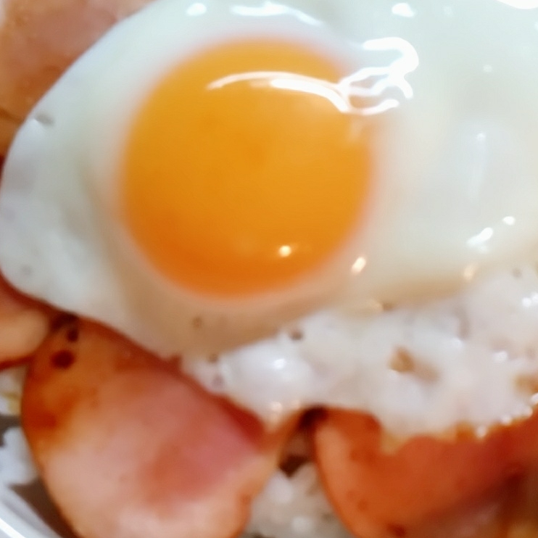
Could you tell me the width of the egg yolk? Tell me briefly.
I'd estimate 4.0 centimeters.
How much distance lies between the fried egg @ x=349, y=174 and the egg yolk @ x=245, y=168, point to point? Tell me briefly.
Roughly 1.6 centimeters in a straight line.
